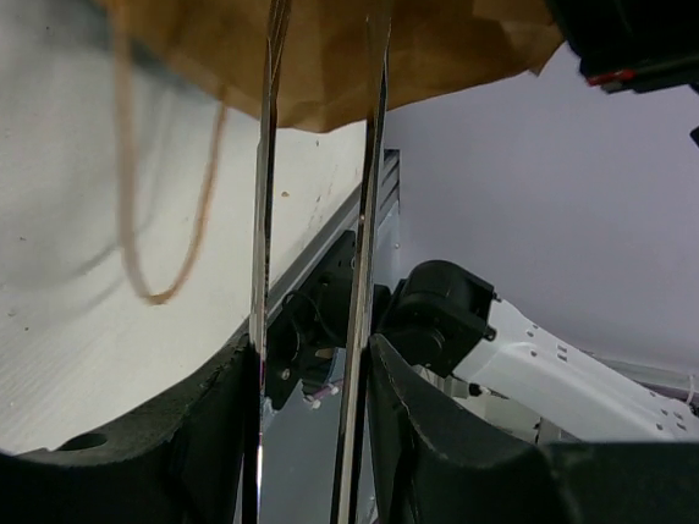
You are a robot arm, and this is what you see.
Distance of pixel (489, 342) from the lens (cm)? 36.4 centimeters
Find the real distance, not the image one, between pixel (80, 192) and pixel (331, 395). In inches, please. 14.6 inches
